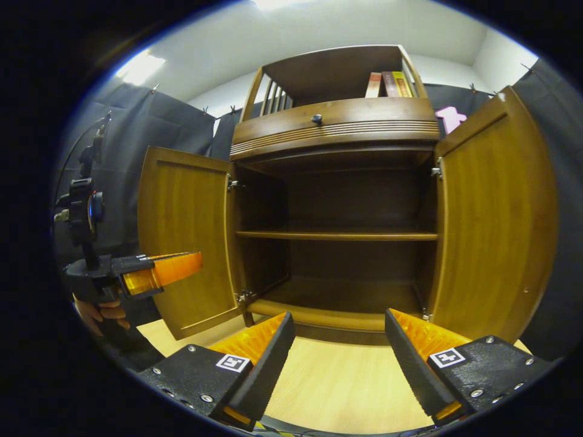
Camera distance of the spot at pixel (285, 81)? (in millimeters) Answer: 755 millimeters
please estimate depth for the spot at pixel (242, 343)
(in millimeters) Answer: 99 millimeters
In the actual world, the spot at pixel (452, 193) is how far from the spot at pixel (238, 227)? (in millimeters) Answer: 597 millimeters
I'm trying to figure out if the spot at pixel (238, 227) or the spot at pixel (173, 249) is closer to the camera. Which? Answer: The spot at pixel (173, 249)
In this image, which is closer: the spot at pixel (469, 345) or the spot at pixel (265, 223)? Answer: The spot at pixel (469, 345)
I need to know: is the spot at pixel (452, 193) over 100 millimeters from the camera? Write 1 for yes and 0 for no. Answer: 1
